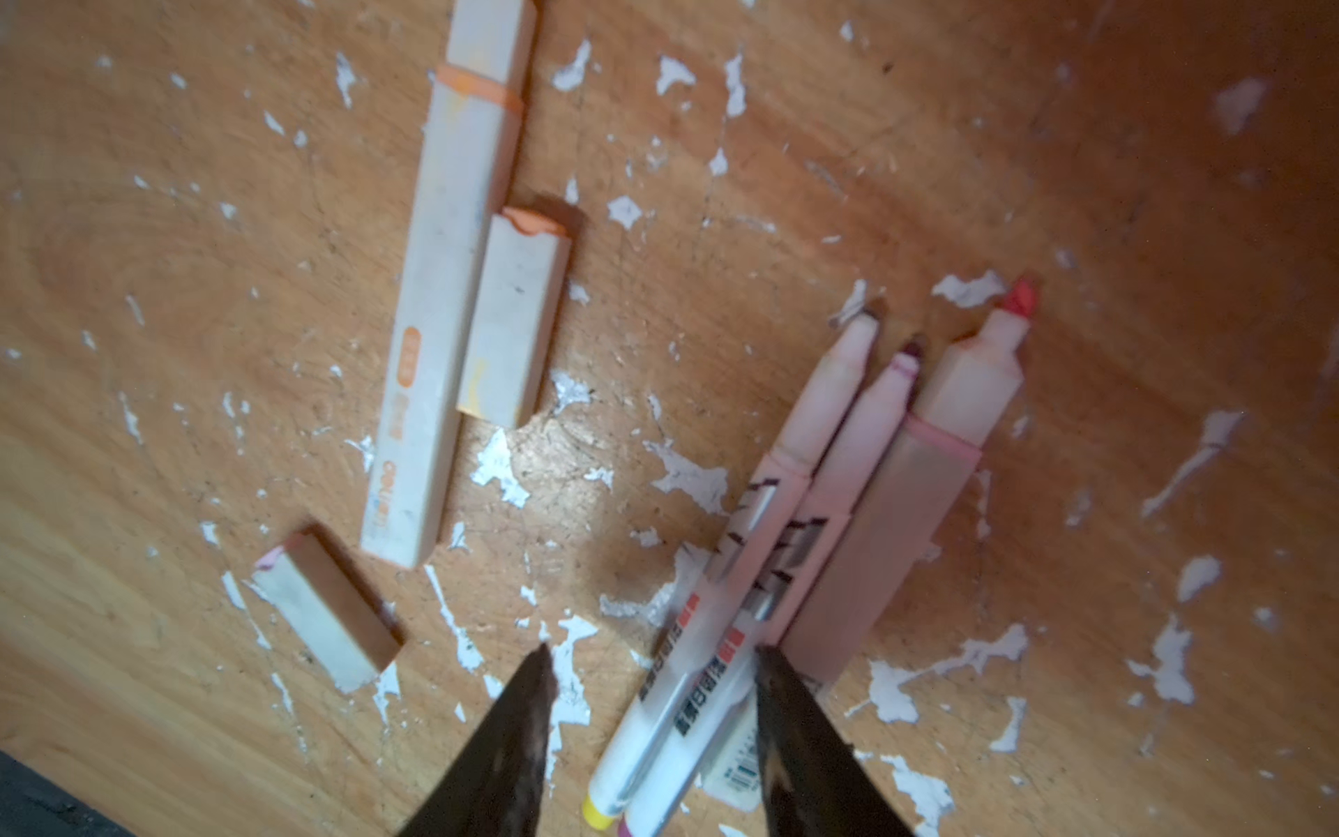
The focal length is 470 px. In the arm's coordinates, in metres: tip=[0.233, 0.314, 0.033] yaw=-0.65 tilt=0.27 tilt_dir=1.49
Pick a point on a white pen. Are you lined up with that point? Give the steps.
White pen: at (778, 483)
Where the gripper would land: (660, 616)
Offset right in the image ~ 0.024 m
Offset up in the image ~ 0.037 m
Image right, in the arm's axes = (cos(yaw), sin(yaw)) = (cos(-0.65), sin(-0.65)) = (0.796, -0.605)
Image up, in the arm's axes = (-sin(yaw), cos(yaw)) = (0.605, 0.796)
Move = offset right * image right + offset up * image up = 0.024 * (0.796, -0.605) + 0.037 * (0.605, 0.796) = (0.041, 0.015) m
Goal = tip + move = (0.233, 0.314) + (0.041, 0.015) = (0.274, 0.329) m
Length of the move = sqrt(0.041**2 + 0.015**2) = 0.044 m
Lined up (within 0.02 m)? 0.044 >= 0.02, so no
